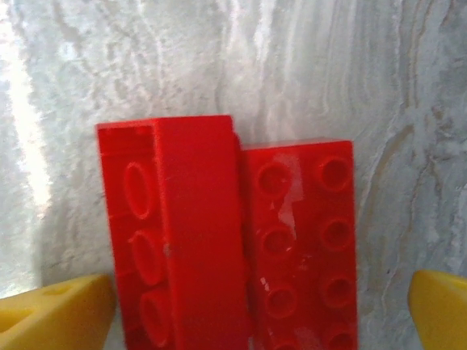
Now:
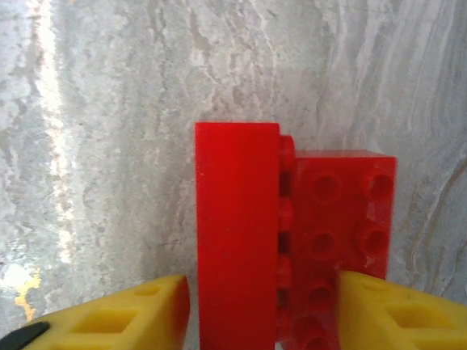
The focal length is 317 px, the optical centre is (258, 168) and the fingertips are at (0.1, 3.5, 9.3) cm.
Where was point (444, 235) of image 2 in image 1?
[383, 223]
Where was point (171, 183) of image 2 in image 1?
[57, 194]
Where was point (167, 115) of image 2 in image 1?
[41, 118]
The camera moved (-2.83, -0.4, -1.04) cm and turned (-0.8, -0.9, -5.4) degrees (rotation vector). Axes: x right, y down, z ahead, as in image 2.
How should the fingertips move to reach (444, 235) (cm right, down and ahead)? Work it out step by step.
Match in image 1: (383, 223)
Lens distortion: small
Corrected for the turn = (383, 223) rotated by (0.8, 0.9, 5.4) degrees = (383, 231)
Shift in x = 383 − 444 = -61 px
Pixels from centre = 383 − 258 = 125 px
Depth = (focal length × move right − pixels from centre × move ahead) / shift = (317 × (-2.83) − 125 × (-1.04)) / (-61) = (-897.11 − (-130)) / (-61) = -767.11 / (-61) = 12.6 cm
Right of the camera = (x − centre x) × depth / focal length = (444 − 258) × 12.6 / 317 = 7.4 cm
Down from the camera = (y − centre y) × depth / focal length = (235 − 168) × 12.6 / 317 = 2.7 cm
Offset = (right, down, depth) − fingertips = (7.4, 2.7, 12.6) − (0.1, 3.5, 9.3) = (7.3, -0.8, 3.3) cm
Would closing now pinch that exact spot? no
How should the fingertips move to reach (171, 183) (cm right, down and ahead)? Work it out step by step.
Match in image 1: (57, 194)
Lens distortion: small
Corrected for the turn = (57, 194) rotated by (0.8, 0.9, 5.4) degrees = (63, 171)
Shift in x = 63 − 171 = -108 px
Pixels from centre = 63 − 258 = -195 px
Depth = (focal length × move right − pixels from centre × move ahead) / shift = (317 × (-2.83) − (-195) × (-1.04)) / (-108) = (-897.11 − 202.8) / (-108) = -1099.91 / (-108) = 10.2 cm
Right of the camera = (x − centre x) × depth / focal length = (171 − 258) × 10.2 / 317 = -2.8 cm
Down from the camera = (y − centre y) × depth / focal length = (183 − 168) × 10.2 / 317 = 0.5 cm
Offset = (right, down, depth) − fingertips = (-2.8, 0.5, 10.2) − (0.1, 3.5, 9.3) = (-2.9, -3.0, 0.9) cm
Would closing now pinch that exact spot? no
